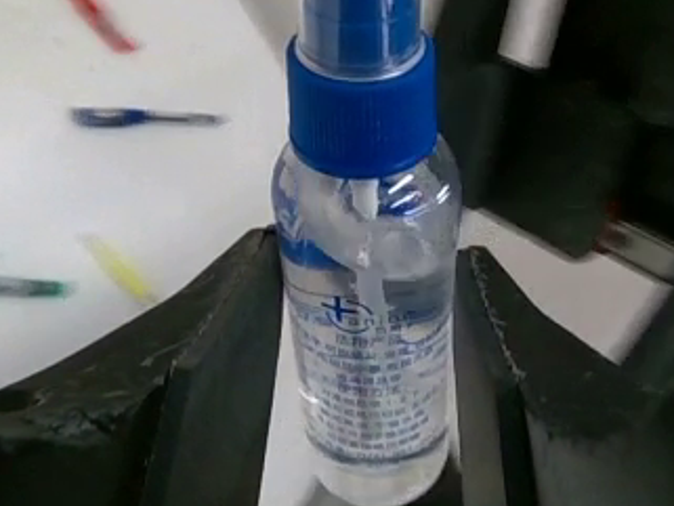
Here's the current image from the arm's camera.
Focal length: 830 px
Point (534, 385) has a depth from the camera of 82 mm.
The distance between the lens and point (668, 169) is 218 mm.
In the depth comparison of point (307, 114) and point (59, 294), the closer one is point (307, 114).
distance from point (561, 173) to point (668, 169) is roughly 29 mm
Point (200, 141) is farther from the camera than point (561, 173) by 446 mm.
The distance from the camera to point (124, 169) comes out to 596 mm.
A string stretched from point (59, 294) to point (307, 114) would measure 429 mm.
